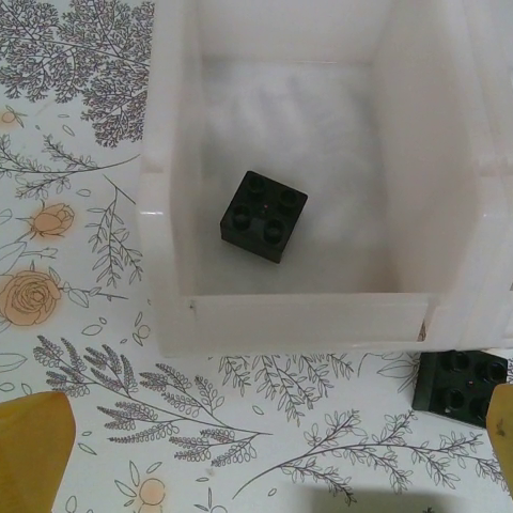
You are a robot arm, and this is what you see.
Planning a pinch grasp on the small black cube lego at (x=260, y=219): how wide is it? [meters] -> about 0.031 m
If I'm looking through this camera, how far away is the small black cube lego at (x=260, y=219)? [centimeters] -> about 19.2 cm
